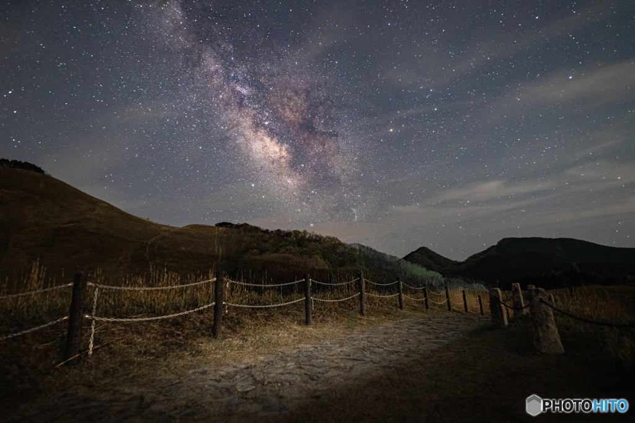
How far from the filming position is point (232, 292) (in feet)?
34.2

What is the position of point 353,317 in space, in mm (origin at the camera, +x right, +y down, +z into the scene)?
(1348, 4008, 11219)

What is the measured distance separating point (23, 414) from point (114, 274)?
16444 millimetres

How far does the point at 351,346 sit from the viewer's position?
7.00m

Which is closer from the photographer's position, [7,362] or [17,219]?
[7,362]

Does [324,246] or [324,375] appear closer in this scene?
[324,375]

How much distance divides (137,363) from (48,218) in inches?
913

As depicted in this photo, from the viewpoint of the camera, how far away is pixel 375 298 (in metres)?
14.0

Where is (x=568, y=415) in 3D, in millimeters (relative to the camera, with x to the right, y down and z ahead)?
(2494, 2029, 2943)

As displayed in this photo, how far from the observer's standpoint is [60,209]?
2322cm

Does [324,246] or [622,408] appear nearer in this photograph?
[622,408]

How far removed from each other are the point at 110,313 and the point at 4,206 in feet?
75.0

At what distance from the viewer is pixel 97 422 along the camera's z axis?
338 centimetres

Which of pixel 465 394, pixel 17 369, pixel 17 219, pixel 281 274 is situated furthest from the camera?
pixel 17 219

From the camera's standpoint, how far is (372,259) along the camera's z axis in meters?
23.9

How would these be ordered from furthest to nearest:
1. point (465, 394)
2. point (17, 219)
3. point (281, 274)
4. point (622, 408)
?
point (17, 219), point (281, 274), point (465, 394), point (622, 408)

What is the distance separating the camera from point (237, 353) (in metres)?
6.29

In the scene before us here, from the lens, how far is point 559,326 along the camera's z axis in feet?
20.1

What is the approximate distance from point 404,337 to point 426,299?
7594 mm

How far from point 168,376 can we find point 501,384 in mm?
5063

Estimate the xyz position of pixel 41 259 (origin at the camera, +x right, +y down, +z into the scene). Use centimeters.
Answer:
(-1654, 290, 1781)

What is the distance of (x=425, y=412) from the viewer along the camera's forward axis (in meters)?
3.37

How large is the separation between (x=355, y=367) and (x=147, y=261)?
19054 mm
